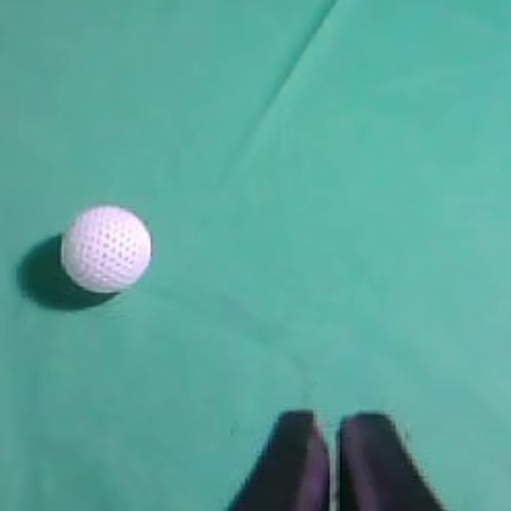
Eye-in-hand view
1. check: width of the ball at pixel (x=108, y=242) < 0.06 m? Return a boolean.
True
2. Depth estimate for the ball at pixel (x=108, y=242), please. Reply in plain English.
The camera sees the ball at pixel (x=108, y=242) at a depth of 0.458 m.
